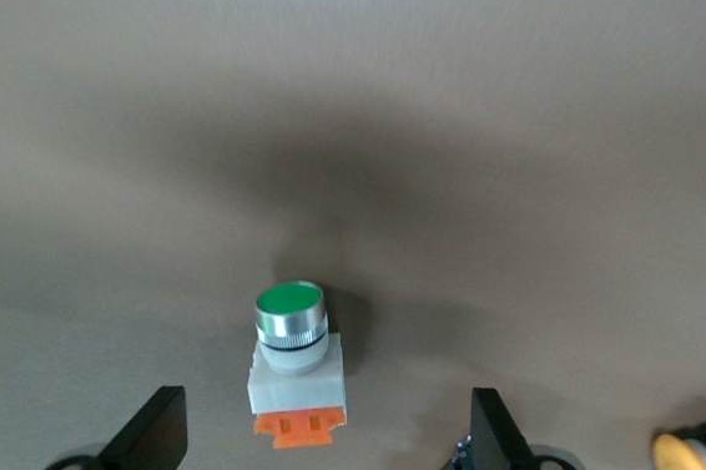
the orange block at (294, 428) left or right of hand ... left
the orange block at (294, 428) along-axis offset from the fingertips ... 3.2 centimetres
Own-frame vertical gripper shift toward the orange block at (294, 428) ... down
